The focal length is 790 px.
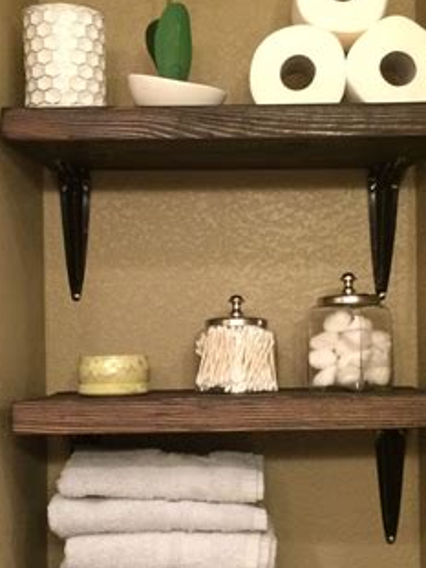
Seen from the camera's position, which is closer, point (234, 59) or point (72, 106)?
point (72, 106)

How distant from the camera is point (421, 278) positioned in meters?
1.20

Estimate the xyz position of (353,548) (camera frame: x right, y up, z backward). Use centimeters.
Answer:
(22, -41, -120)

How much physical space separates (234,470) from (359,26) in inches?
23.9

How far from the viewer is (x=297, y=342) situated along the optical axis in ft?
4.00

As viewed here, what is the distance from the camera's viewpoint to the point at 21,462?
3.62 feet

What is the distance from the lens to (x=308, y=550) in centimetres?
120

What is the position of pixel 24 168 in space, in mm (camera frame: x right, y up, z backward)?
(-271, 165, -1157)

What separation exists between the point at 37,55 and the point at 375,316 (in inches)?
22.5

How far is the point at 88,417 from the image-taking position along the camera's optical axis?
0.97m

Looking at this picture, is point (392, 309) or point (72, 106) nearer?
point (72, 106)

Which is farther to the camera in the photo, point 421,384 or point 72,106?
point 421,384

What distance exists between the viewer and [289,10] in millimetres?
1246

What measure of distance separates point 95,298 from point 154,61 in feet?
1.19

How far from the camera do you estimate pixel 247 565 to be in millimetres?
1013

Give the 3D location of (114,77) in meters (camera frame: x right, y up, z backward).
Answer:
(-0.15, 0.32, -1.26)

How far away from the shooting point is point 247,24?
1.25 metres

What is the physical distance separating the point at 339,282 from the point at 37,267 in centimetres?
46

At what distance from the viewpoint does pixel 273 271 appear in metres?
1.23

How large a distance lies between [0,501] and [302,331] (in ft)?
1.65

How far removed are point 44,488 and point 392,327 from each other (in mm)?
582
